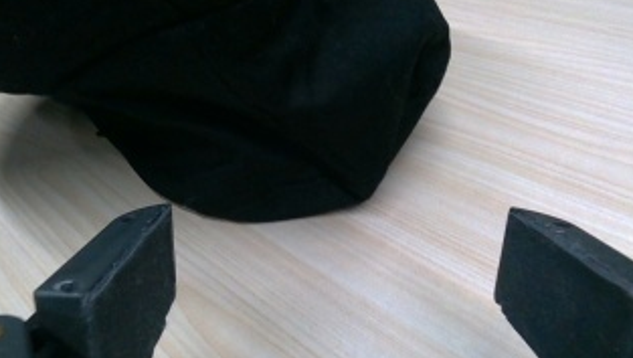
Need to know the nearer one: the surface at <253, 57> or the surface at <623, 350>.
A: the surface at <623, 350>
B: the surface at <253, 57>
A
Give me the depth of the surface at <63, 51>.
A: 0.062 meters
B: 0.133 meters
B
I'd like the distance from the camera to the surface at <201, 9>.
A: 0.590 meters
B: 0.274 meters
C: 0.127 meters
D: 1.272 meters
C
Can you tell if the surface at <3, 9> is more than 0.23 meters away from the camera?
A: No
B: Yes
A
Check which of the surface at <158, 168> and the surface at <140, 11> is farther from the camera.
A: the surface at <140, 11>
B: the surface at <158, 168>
B
